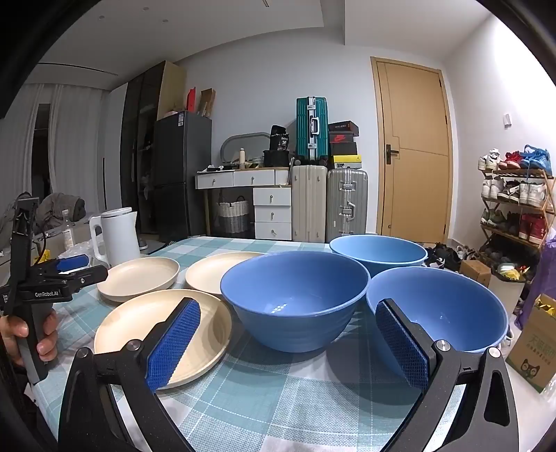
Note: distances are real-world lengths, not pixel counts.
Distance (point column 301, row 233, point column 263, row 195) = 2.1 feet
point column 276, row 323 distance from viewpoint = 0.7 feet
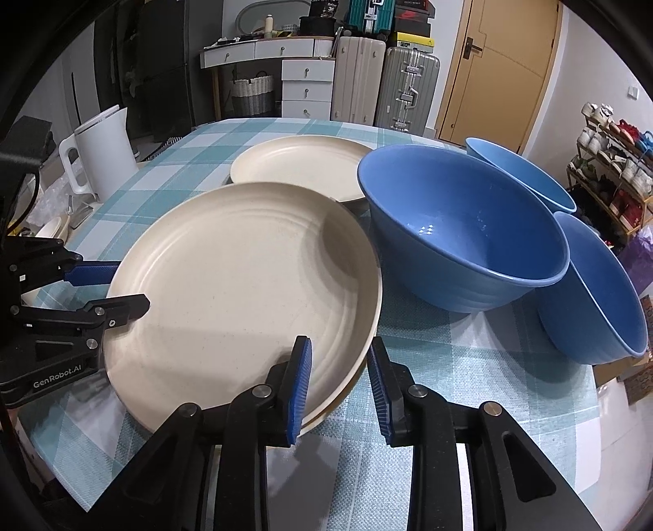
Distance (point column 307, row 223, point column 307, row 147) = 1.0 feet
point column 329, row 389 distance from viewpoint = 0.4 feet
